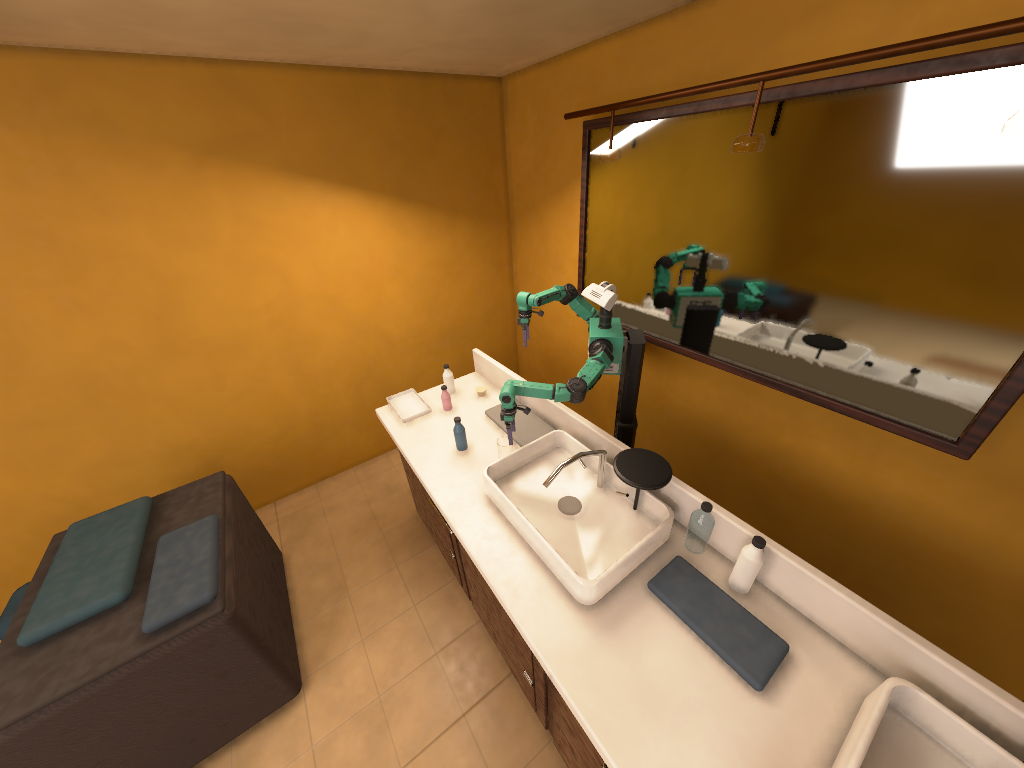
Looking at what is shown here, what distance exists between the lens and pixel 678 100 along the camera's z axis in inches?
65.90

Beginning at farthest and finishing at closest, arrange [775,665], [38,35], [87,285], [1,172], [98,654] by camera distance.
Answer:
[87,285], [1,172], [38,35], [98,654], [775,665]

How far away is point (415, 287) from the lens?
2792 mm

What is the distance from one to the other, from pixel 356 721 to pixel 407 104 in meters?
3.399

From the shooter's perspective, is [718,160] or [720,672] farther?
[718,160]

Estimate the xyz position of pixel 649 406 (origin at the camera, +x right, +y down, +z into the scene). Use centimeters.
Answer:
(94.5, 15.5, 246.7)

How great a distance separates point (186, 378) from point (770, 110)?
321.9cm

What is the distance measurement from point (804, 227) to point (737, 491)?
4.827 ft

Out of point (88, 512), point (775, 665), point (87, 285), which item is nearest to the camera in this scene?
point (775, 665)

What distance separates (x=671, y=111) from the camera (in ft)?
5.172

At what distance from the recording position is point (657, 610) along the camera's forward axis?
3.762 ft

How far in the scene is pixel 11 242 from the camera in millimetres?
1633

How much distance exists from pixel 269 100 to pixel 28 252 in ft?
4.392

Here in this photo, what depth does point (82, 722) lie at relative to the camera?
1.202m

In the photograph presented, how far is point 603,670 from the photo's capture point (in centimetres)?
102.1

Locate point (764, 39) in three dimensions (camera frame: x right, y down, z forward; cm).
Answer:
(95.8, -130.7, 136.3)

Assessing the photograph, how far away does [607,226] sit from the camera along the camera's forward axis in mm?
2083

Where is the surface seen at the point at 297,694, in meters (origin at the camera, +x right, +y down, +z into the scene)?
(-1.038, 1.502, 1.738)

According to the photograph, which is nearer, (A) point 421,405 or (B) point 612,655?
(B) point 612,655

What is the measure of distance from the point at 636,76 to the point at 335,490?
3330 mm

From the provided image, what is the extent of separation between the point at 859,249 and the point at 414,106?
2501 mm

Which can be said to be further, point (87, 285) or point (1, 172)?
point (87, 285)

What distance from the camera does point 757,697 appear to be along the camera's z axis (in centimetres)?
95.0
